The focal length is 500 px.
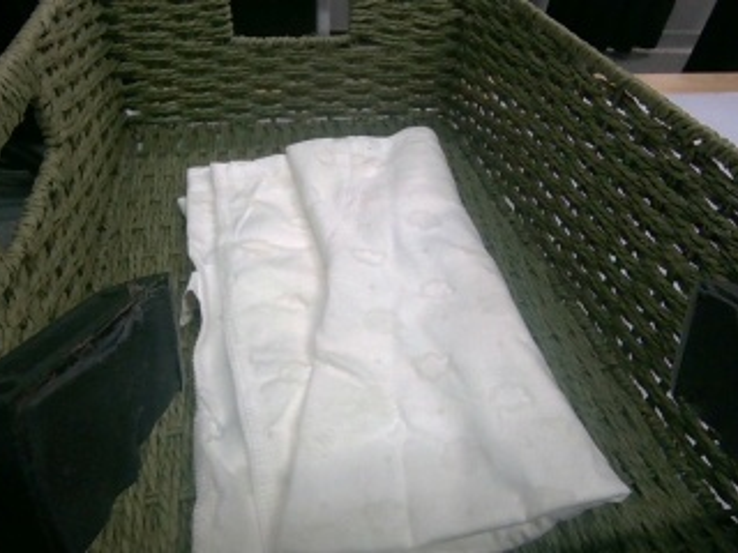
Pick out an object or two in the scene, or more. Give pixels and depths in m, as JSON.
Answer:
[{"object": "green woven basket", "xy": [610, 194], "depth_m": 0.237}, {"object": "cloth", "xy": [377, 355], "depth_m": 0.223}, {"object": "basket floor", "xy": [515, 263], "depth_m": 0.297}]

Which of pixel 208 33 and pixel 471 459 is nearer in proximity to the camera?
pixel 471 459

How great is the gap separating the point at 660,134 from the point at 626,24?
2610mm

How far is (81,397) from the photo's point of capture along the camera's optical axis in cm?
6.5

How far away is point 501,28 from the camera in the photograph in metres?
0.32

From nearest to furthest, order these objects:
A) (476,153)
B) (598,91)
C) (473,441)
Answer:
(473,441) → (598,91) → (476,153)

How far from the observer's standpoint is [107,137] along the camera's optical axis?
0.31 m

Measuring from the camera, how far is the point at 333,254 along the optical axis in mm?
259

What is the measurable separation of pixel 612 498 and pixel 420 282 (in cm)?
12.3

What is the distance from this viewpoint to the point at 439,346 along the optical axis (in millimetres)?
224

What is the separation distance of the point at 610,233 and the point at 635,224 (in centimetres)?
1.6

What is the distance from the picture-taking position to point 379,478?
18.3cm

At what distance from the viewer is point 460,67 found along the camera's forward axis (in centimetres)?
38.4

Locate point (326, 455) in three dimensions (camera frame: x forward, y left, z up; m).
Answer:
(0.187, 0.016, -0.067)

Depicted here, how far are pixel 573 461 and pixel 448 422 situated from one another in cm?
4.8

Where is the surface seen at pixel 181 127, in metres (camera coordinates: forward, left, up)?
(0.379, 0.141, 0.112)

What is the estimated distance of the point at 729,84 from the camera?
24.09 inches

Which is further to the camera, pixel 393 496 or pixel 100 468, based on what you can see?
pixel 393 496
